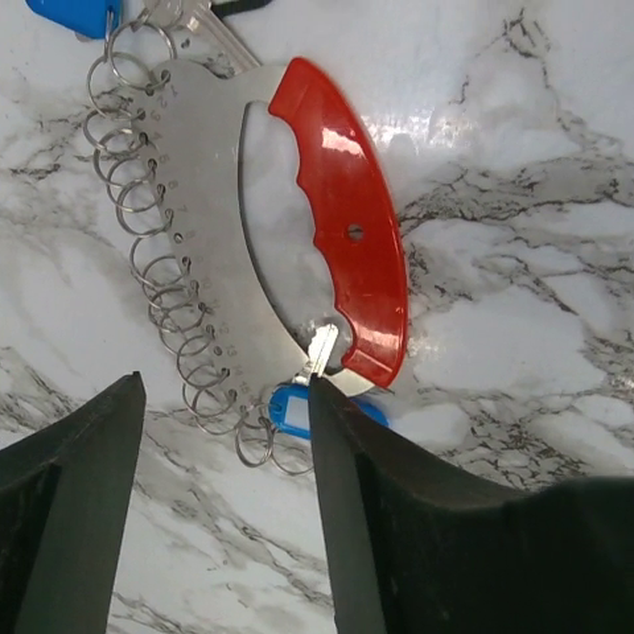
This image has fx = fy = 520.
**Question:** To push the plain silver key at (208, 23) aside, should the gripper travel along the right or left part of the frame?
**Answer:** Left.

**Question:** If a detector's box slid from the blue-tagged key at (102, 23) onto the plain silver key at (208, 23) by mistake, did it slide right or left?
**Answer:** Right.

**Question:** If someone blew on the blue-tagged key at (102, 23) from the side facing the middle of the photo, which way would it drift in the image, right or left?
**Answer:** Left.

